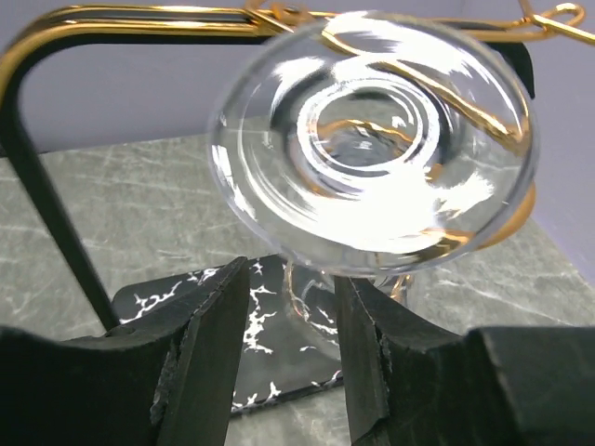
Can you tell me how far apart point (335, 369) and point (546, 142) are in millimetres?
370

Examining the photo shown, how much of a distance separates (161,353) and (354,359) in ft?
0.15

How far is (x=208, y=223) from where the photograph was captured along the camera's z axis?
1.433 feet

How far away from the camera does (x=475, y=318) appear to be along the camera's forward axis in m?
0.36

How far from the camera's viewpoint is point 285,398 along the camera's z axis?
0.30 metres

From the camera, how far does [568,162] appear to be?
0.41m

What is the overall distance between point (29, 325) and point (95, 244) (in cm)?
10.2

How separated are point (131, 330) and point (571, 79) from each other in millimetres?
494

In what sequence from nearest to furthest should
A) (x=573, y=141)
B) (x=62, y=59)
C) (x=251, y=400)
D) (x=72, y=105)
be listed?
1. (x=251, y=400)
2. (x=573, y=141)
3. (x=62, y=59)
4. (x=72, y=105)

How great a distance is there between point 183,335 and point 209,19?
0.13 metres

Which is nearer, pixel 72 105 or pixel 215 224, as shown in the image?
pixel 215 224

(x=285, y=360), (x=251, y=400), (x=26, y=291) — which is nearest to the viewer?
(x=251, y=400)

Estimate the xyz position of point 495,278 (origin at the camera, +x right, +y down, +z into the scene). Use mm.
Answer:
(208, 63, 396)

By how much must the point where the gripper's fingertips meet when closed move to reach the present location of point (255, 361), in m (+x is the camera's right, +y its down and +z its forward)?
(-0.036, 0.101, 0.160)

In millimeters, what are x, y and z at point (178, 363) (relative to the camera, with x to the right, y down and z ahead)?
(-24, 27, 69)

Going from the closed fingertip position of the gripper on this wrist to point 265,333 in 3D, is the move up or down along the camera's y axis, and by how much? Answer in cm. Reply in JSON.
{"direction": "down", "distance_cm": 8.2}

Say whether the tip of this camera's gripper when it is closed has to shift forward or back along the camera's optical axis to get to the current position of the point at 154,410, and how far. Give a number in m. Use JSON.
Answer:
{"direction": "back", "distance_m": 0.087}

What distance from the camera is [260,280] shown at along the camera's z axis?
0.36 m

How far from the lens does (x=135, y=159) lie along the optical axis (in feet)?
1.68

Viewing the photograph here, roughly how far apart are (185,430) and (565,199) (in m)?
0.48

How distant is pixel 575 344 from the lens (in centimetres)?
3.3

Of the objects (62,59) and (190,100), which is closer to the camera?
(62,59)

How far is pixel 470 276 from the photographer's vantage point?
39.7 cm

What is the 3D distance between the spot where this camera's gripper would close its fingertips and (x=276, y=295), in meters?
0.21

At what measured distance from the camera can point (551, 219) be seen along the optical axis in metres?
0.44

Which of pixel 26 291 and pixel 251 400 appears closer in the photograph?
pixel 251 400

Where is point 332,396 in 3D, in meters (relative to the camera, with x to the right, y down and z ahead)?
(0.024, 0.149, 0.310)
